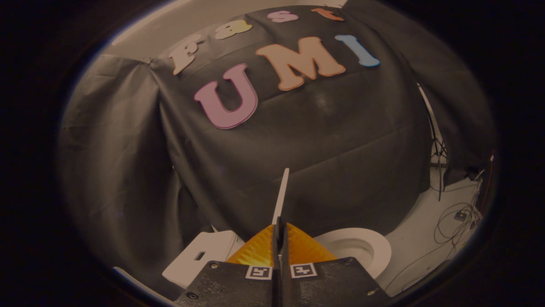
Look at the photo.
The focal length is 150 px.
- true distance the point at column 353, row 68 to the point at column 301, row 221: 845 mm
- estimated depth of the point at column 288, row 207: 569 mm
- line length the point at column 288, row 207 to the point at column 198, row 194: 402 mm
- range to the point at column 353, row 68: 503 mm
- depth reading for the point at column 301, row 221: 565 mm
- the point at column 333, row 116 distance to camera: 532 mm
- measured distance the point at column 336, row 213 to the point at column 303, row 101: 555 mm
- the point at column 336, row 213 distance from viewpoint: 542 mm
